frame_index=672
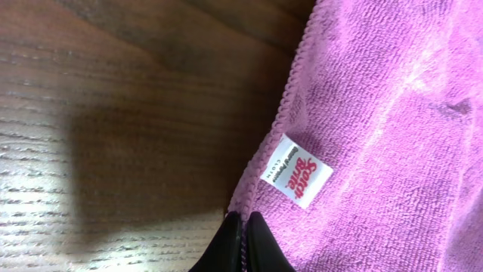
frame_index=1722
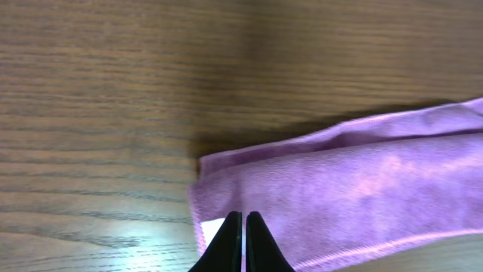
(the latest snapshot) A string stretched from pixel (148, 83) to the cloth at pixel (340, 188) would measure 0.159 m.
